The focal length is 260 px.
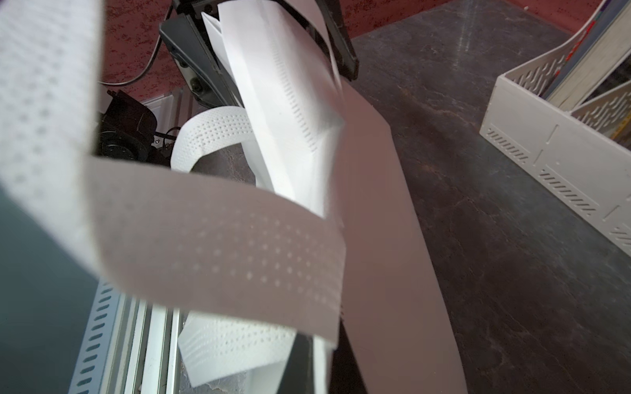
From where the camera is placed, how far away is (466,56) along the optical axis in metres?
0.471

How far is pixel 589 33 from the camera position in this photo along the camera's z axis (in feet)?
0.878

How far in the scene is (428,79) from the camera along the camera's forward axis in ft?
1.511

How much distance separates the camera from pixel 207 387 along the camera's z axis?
0.290 meters

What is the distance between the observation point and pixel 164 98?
62.7 centimetres

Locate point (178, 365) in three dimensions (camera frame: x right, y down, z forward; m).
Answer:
(-0.154, 0.175, 0.309)

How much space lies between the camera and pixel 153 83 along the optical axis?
62.0 cm

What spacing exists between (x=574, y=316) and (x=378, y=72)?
0.433 metres

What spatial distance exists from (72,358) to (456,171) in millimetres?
531

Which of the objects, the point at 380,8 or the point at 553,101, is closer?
the point at 553,101

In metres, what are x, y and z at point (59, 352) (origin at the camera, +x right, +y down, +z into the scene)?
(-0.320, 0.180, 0.343)

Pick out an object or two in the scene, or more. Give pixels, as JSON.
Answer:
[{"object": "strap handle", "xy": [190, 242]}]

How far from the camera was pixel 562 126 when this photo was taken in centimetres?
26.1

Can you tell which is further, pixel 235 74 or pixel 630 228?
pixel 630 228

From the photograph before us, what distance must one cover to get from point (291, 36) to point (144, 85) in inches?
26.25

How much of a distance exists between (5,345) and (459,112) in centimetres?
70.5

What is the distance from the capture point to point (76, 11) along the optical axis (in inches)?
1.83

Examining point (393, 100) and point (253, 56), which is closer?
point (253, 56)
